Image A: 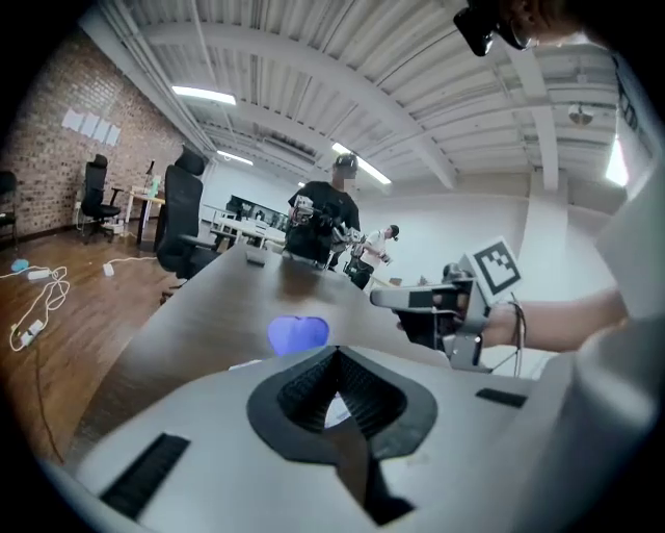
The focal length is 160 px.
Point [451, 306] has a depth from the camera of 0.17 m.
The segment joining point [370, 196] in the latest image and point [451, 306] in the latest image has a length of 4.73 m.
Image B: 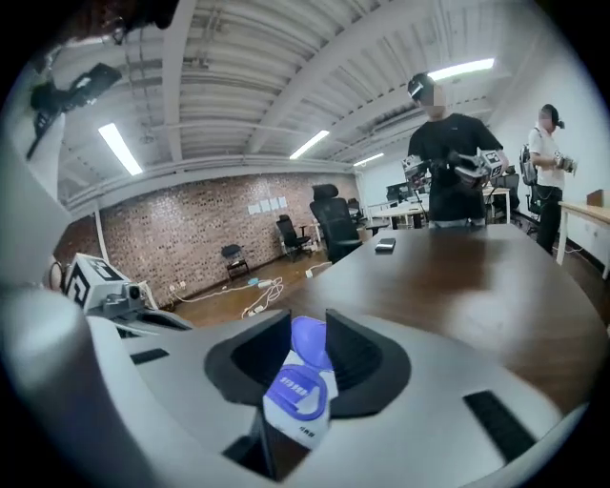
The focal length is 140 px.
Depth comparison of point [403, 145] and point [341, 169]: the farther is point [341, 169].
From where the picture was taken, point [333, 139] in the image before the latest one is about 2.72 m away.
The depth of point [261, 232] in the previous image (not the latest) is 1.92 m.
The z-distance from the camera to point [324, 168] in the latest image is 4.89 m.
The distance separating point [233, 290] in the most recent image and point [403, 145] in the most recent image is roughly 6.43 m.
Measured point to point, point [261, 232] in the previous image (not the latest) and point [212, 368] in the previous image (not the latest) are 2.02 m apart.
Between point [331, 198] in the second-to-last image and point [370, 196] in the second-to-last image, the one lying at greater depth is point [370, 196] in the second-to-last image.
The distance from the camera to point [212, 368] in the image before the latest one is 0.16 m.
